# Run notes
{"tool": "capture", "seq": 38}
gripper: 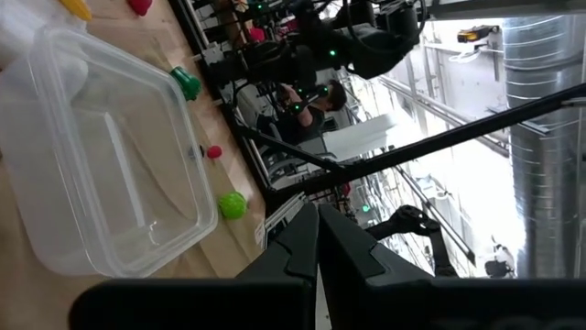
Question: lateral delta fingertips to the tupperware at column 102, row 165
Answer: 192 millimetres to the left.

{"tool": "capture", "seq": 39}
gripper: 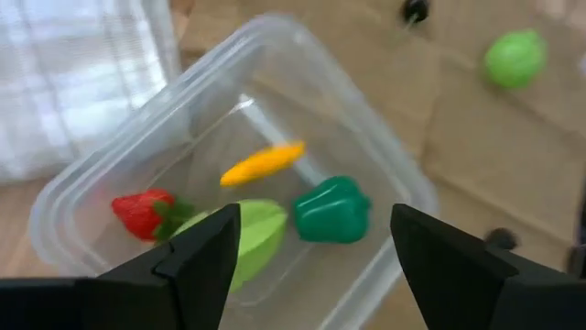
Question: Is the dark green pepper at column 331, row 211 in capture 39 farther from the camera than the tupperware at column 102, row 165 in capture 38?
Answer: No.

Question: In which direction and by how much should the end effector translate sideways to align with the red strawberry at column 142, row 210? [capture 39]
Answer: 100 millimetres to the left.

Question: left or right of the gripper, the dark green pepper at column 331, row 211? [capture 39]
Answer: Right.

